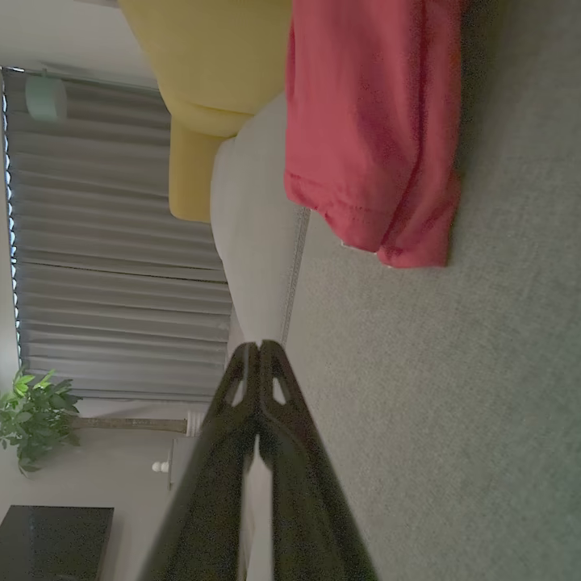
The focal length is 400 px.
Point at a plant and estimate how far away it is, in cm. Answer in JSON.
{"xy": [33, 414], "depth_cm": 320.9}
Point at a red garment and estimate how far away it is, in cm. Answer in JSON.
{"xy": [374, 75], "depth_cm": 16.1}
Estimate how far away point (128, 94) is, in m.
3.234
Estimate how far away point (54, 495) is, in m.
2.995
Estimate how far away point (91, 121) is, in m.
3.274
